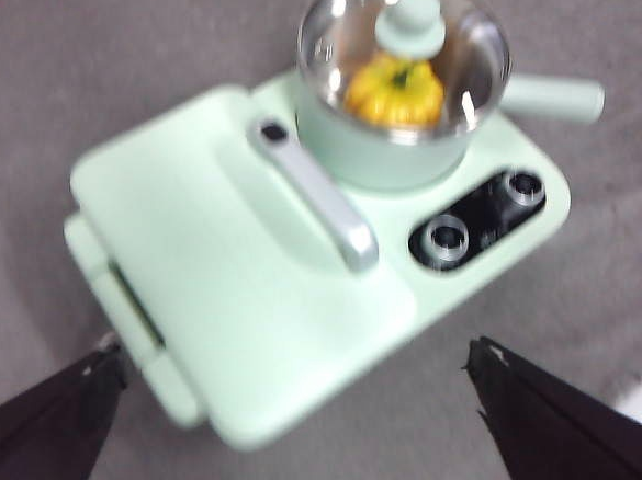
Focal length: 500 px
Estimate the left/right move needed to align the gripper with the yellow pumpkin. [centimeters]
7.4 centimetres right.

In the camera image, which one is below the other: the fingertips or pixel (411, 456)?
Pixel (411, 456).

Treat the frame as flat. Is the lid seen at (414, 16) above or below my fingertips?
Above.

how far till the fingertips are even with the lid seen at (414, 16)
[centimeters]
25.3 centimetres.

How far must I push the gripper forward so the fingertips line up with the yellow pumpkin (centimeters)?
30.3 centimetres.

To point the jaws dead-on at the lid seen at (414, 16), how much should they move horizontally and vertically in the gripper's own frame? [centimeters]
7.4 centimetres right, then 9.1 centimetres up.

